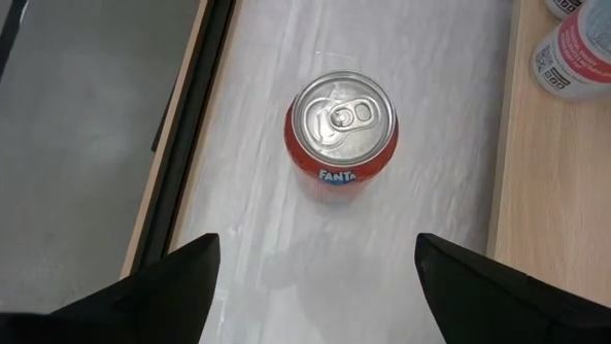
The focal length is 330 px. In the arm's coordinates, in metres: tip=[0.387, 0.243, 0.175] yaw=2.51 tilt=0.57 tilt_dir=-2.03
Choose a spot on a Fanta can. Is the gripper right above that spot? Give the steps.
Fanta can: pixel (342, 128)
Where the gripper would land: (321, 255)
Gap right in the image ≈ 0.014 m
Gap up in the image ≈ 0.064 m
Image right, in the arm's axes = (cos(yaw), sin(yaw)) = (cos(2.51), sin(2.51)) = (-0.807, 0.590)
Image up, in the arm's axes = (-sin(yaw), cos(yaw)) = (-0.590, -0.807)
Move = gap right * image right + gap up * image up = 0.014 * (-0.807, 0.590) + 0.064 * (-0.590, -0.807) = (-0.049, -0.043) m
Target = tip + move = (0.387, 0.243) + (-0.049, -0.043) = (0.338, 0.200) m
Distance to move = sqrt((-0.049)^2 + (-0.043)^2) = 0.065 m
Lined up (within 0.02 m)? 0.065 >= 0.02, so no
